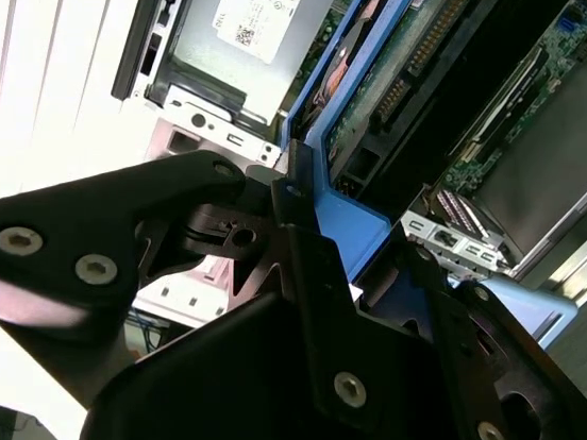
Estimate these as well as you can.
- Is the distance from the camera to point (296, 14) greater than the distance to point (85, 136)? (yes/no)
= No
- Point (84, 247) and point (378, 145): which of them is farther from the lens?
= point (378, 145)
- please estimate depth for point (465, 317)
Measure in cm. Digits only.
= 9.7
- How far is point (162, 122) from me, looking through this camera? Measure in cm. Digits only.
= 44.8
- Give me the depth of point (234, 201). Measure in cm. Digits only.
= 10.7
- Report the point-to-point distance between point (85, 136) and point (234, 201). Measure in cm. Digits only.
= 42.2
